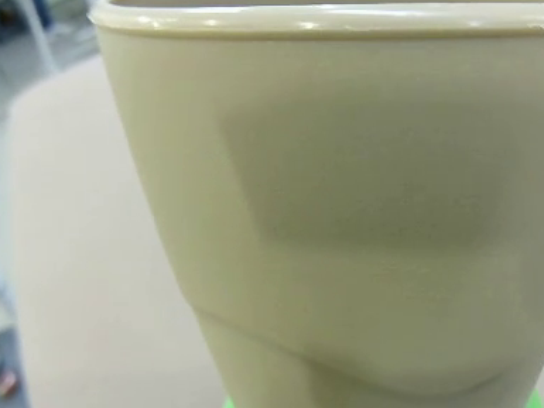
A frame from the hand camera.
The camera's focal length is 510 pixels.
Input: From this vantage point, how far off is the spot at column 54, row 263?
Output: 310 millimetres
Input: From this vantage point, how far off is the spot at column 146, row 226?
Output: 318 millimetres
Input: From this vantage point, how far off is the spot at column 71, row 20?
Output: 3828 millimetres
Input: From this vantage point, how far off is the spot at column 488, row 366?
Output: 71 millimetres
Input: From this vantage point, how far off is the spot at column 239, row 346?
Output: 76 millimetres
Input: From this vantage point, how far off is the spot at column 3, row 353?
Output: 869 millimetres
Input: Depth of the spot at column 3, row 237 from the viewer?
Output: 1842 millimetres
